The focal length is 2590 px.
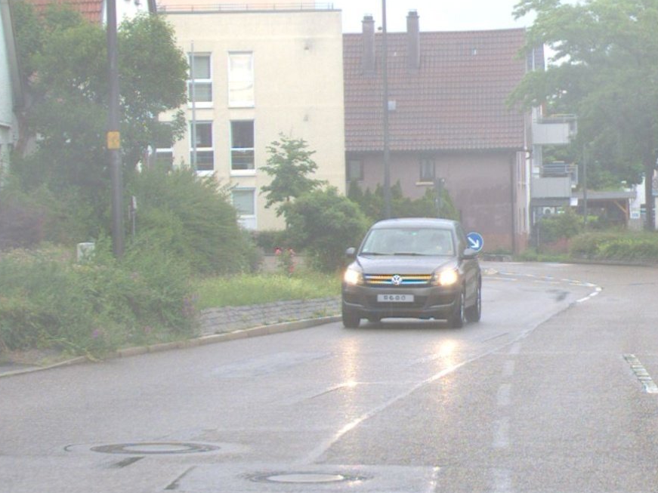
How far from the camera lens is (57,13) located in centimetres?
5438

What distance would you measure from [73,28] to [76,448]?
35208 millimetres

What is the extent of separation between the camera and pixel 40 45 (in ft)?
176

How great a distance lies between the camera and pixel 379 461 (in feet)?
52.8

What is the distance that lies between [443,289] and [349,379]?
1336cm

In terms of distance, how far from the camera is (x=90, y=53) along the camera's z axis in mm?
51773

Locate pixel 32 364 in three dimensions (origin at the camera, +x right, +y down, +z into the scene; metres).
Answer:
(-3.00, 1.19, 26.42)

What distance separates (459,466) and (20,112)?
35.2m

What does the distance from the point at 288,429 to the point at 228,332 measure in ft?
44.2

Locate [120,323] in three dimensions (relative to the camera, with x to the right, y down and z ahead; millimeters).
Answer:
(-2248, 829, 28126)

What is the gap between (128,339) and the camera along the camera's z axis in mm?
27852

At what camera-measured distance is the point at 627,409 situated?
2078cm

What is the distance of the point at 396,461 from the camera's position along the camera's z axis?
16.2m

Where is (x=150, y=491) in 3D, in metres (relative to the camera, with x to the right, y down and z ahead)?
(-0.98, 1.34, 14.36)

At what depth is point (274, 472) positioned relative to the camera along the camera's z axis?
1541cm

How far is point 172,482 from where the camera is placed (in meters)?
14.8

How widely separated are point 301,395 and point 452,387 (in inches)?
76.9
